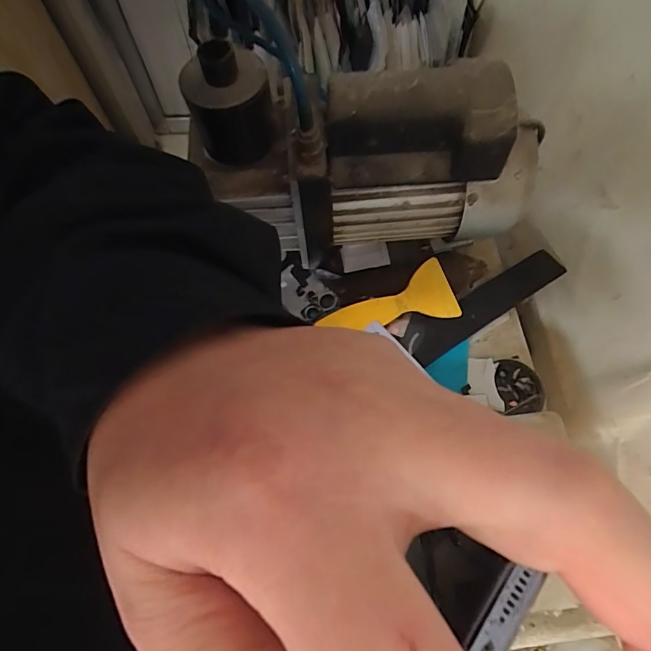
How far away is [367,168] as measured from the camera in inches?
13.01

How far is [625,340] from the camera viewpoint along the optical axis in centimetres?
36.8

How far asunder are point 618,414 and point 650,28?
30.5 cm

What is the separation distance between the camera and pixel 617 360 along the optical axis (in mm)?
377

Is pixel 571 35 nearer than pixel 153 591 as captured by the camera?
No

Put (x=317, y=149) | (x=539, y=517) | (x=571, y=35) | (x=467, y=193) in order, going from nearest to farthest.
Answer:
(x=539, y=517) < (x=317, y=149) < (x=467, y=193) < (x=571, y=35)

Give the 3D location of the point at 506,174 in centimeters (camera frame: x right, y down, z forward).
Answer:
(14.1, -11.8, 33.7)

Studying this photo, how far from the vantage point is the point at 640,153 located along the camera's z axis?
34.3cm

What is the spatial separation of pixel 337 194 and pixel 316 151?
0.152ft

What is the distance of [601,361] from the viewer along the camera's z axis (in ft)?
1.308

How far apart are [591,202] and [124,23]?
3.670ft

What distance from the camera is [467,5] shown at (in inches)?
22.05

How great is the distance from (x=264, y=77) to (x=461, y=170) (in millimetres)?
155

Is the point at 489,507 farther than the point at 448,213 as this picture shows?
No

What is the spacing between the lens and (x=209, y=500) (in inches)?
3.12

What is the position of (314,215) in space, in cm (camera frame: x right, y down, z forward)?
(-0.8, -8.8, 34.7)

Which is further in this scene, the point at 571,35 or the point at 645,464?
the point at 571,35

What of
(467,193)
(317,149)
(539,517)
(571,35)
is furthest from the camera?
(571,35)

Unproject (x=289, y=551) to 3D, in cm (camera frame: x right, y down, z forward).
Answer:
(-0.6, 3.8, 7.2)

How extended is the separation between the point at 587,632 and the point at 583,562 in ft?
0.852

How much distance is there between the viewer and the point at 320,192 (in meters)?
0.320

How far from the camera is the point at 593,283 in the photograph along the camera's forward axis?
40.6cm

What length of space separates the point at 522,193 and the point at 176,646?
363 millimetres
